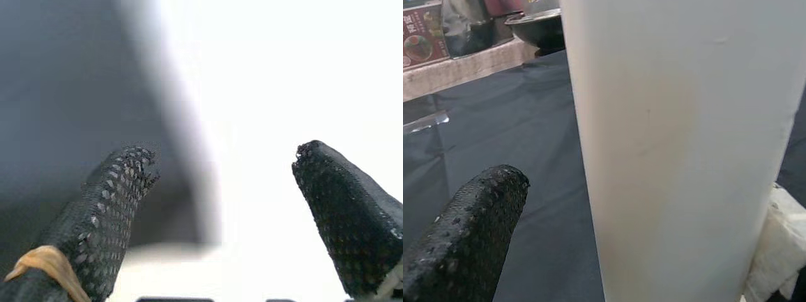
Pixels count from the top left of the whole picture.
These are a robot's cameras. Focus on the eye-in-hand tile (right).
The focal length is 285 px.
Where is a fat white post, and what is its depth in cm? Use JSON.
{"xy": [680, 140], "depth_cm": 5.9}
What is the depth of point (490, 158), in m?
0.34
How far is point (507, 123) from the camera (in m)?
0.41
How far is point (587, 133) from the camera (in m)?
0.07
